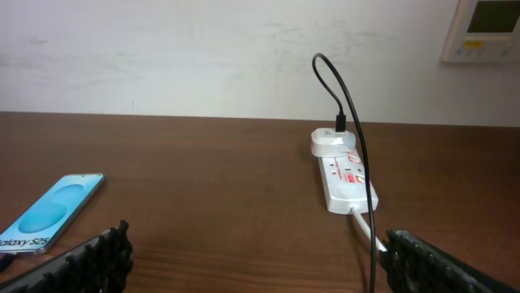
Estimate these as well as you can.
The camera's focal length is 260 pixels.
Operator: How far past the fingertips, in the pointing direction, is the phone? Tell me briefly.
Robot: Something like 0.163 metres.
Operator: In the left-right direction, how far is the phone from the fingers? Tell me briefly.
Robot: Should be 0.268 metres left.
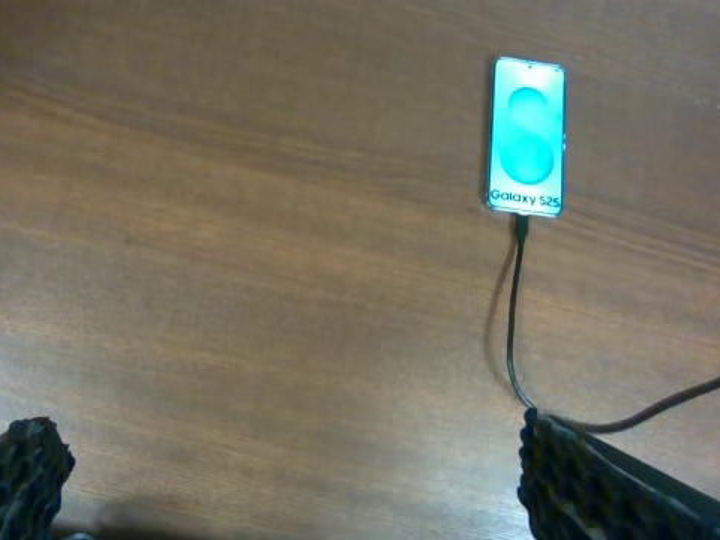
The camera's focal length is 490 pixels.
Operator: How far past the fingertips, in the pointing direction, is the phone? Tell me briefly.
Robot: Something like 0.384 metres.
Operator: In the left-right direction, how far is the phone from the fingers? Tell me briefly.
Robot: Should be 0.211 metres right.
